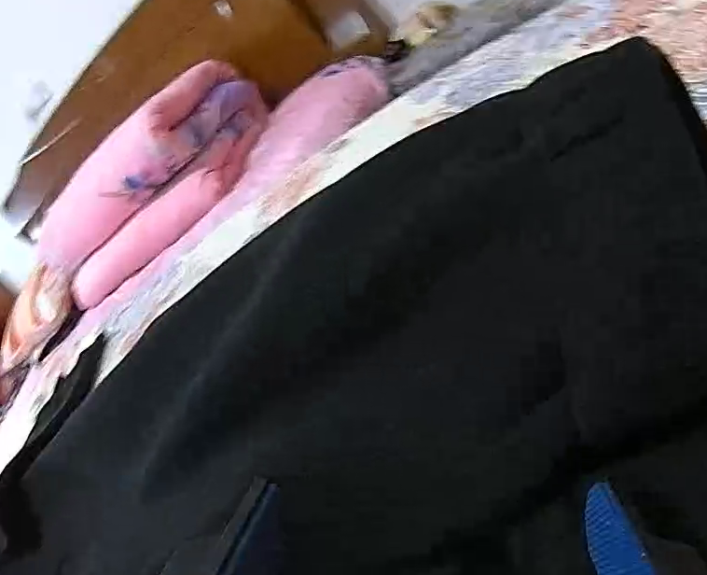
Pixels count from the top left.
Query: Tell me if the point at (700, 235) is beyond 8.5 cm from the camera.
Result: Yep.
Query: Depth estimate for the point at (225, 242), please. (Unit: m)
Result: 0.597 m.
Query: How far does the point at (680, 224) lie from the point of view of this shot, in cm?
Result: 15.8 cm.
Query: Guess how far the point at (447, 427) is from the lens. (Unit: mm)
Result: 175 mm.
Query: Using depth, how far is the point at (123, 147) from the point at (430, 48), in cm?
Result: 83.8 cm.
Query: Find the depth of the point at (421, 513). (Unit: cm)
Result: 16.2 cm.
